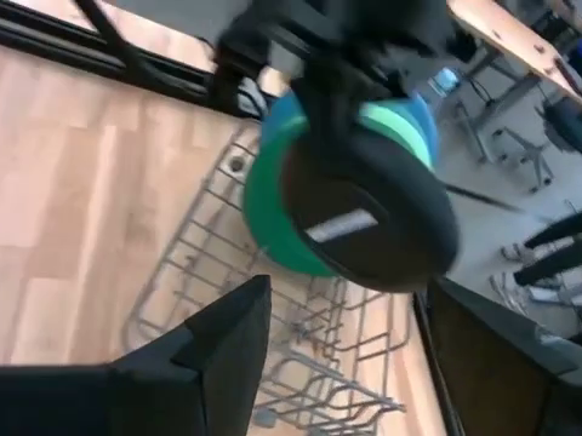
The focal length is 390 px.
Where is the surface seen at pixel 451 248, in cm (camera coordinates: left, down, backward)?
(-13.4, 2.6, -32.0)

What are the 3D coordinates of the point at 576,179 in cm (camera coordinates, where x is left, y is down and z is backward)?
(-260.1, -34.8, -342.6)

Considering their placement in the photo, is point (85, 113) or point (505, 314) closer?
point (505, 314)

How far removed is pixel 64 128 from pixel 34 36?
16.0cm

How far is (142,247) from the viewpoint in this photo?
51.9 cm

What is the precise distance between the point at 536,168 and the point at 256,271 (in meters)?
3.30

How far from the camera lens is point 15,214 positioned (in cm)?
46.7

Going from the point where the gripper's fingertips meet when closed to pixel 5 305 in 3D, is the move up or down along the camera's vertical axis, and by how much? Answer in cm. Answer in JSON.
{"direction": "down", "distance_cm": 7.2}

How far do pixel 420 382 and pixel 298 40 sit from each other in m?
0.57

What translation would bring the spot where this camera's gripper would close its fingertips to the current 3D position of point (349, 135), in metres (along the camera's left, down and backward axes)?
(-0.029, -0.083, -0.194)

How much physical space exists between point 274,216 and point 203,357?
434 millimetres

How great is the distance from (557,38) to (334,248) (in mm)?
3522

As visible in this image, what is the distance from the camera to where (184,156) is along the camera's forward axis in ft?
2.06

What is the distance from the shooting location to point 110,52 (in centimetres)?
64.2

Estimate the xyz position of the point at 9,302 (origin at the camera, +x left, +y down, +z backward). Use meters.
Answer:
(0.292, 0.088, -0.421)

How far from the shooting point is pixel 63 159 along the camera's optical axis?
530 millimetres

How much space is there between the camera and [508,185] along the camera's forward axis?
2.89m

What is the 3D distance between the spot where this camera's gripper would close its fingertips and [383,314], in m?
0.59

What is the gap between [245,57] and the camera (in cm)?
61.7

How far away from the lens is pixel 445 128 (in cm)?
289.1

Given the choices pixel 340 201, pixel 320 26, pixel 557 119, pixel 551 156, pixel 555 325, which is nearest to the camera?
pixel 320 26

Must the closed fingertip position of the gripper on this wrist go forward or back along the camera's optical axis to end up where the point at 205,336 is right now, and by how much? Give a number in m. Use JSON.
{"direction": "back", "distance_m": 0.040}

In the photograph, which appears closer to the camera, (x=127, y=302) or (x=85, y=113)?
(x=127, y=302)

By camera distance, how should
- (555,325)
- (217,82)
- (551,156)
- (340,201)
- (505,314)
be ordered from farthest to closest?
(551,156) → (555,325) → (217,82) → (340,201) → (505,314)

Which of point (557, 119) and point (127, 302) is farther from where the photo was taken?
point (557, 119)

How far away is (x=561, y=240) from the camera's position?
7.191 ft

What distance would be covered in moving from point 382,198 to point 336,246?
7.7cm
